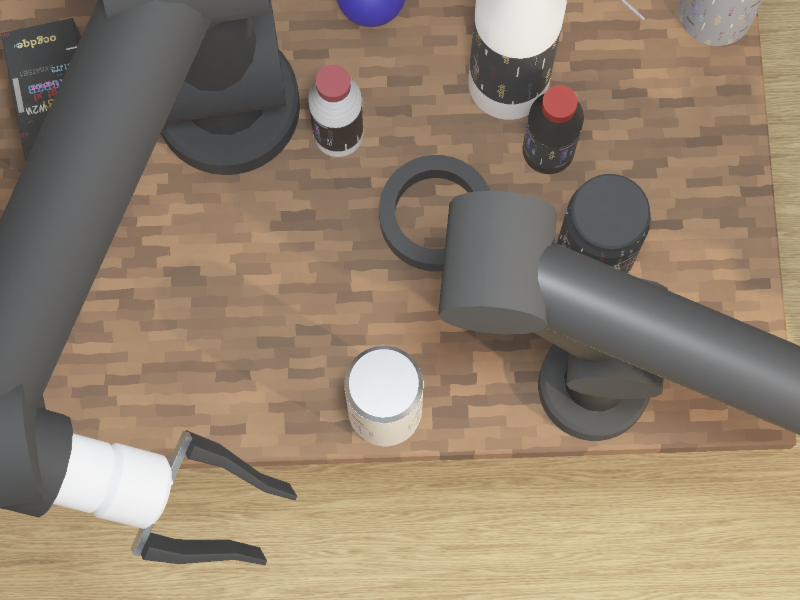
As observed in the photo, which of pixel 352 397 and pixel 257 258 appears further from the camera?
pixel 257 258

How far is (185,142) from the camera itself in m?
1.618

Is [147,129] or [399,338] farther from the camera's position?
[399,338]

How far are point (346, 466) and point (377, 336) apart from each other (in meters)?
0.626

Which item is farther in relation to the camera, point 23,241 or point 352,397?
point 352,397

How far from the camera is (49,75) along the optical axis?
62.79 inches

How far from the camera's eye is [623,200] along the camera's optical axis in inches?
58.79

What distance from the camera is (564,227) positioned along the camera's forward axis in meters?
1.529

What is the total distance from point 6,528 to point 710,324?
1.227m

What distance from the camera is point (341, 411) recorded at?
5.219 feet

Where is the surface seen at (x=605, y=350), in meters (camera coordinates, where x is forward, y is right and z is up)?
(1.229, 0.143, -0.035)

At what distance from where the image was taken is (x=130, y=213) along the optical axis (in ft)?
5.374

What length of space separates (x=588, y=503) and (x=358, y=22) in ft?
2.611

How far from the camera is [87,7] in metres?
1.690

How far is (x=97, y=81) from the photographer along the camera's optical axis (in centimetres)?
123.1

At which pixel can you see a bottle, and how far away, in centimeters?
(336, 112), 155.2 centimeters

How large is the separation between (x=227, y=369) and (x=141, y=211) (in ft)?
0.563

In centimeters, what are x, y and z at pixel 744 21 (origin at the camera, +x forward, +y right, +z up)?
(162.8, 31.7, 25.7)
